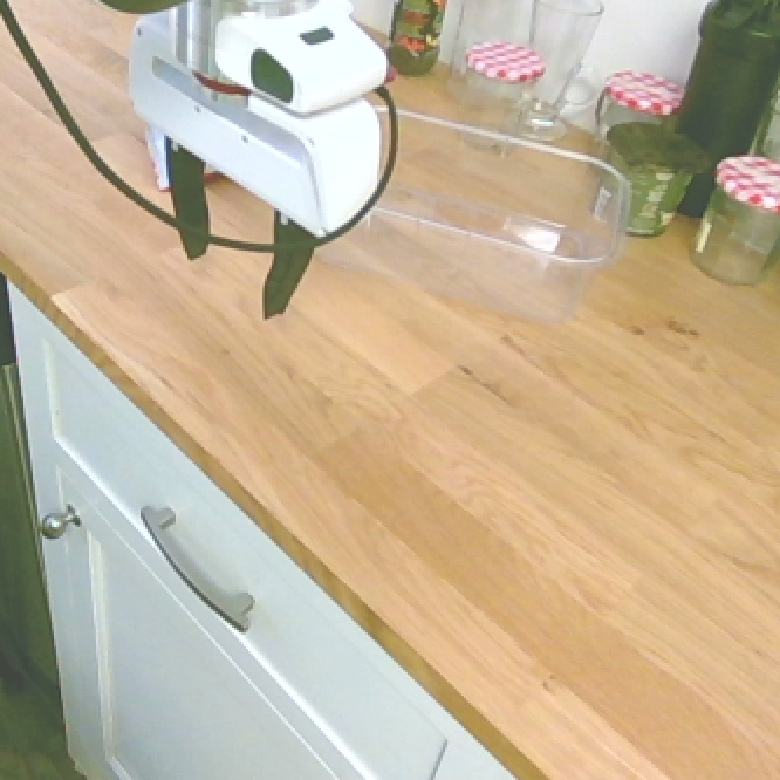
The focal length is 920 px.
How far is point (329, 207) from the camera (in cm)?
51.6
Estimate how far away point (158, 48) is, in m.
0.580
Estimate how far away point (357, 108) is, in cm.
50.9
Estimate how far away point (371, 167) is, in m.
0.524
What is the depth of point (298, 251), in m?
0.586
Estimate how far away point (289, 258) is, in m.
0.583
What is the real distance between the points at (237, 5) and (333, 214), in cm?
12.4
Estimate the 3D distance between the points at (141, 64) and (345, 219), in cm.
18.5
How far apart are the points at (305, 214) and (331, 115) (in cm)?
6.5
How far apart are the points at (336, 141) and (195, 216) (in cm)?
18.0
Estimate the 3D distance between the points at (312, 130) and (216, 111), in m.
0.093
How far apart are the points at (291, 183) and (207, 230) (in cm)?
14.4
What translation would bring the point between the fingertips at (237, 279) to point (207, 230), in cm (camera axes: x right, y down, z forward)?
-2.3, -3.6, 1.3
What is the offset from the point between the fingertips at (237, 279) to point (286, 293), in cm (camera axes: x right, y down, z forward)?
3.6, 1.0, -3.7
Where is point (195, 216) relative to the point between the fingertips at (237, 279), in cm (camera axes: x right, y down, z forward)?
-2.9, -4.5, -0.3
